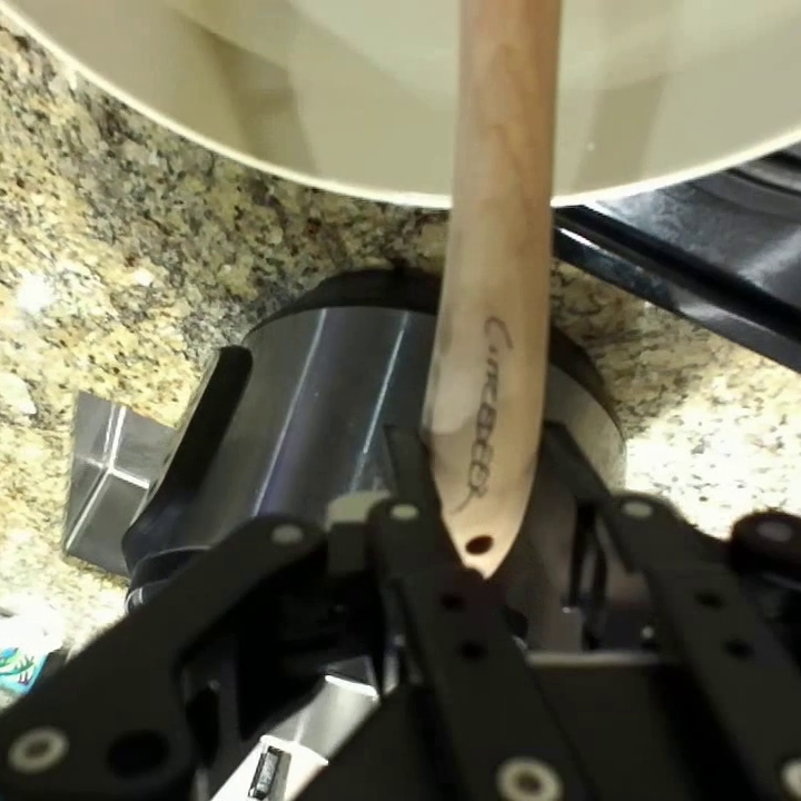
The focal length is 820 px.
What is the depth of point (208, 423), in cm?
39.7
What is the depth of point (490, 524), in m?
0.160
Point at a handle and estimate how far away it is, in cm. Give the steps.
Location: (484, 407)
Opposite edges: (443, 282), (548, 289)
Apparent size = sqrt((548 - 443)^2 + (289 - 282)^2) = 105 px
Real size ≈ 2.1 cm
Depth = focal length * real size / apparent size = 820 * 2.1 / 105 = 16.4 cm
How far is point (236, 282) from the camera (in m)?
0.481
